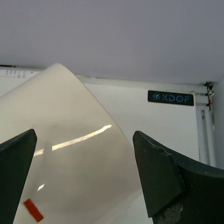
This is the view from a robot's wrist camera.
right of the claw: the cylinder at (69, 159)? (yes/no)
No
